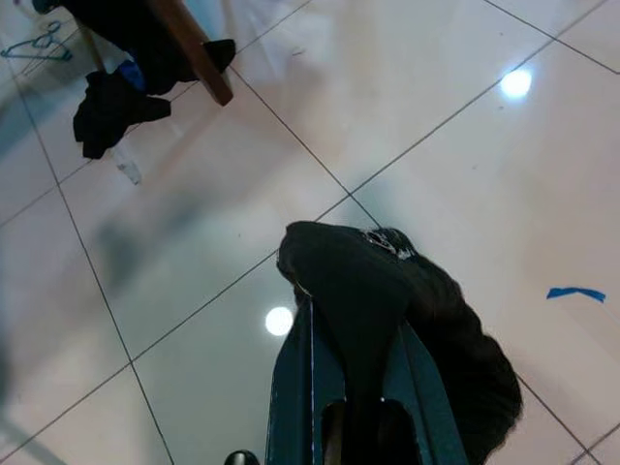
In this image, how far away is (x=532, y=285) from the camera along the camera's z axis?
0.655m

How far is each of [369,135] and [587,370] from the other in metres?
0.578

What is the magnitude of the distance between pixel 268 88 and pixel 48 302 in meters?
0.744

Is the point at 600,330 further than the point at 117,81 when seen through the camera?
No

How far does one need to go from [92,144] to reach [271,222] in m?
0.588

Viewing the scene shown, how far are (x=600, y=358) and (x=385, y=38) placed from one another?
0.790 m

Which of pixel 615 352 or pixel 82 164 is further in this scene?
pixel 82 164

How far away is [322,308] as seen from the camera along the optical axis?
3.31 inches

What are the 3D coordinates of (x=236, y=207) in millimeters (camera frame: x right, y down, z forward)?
(-165, -50, 887)

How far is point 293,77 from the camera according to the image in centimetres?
98.0

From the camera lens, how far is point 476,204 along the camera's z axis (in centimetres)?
74.3

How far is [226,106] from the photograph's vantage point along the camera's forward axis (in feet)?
3.311

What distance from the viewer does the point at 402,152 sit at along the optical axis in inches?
32.64

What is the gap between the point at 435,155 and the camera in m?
0.806

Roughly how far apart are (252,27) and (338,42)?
27.2 centimetres

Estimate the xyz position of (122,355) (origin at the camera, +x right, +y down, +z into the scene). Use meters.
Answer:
(-0.400, 0.268, 0.836)

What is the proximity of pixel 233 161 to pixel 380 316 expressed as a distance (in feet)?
2.931

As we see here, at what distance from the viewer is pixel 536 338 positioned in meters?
0.618

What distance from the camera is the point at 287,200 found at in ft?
2.826

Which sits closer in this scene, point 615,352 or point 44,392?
point 615,352

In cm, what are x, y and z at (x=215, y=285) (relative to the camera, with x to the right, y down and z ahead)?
(-20.0, 11.8, 83.5)
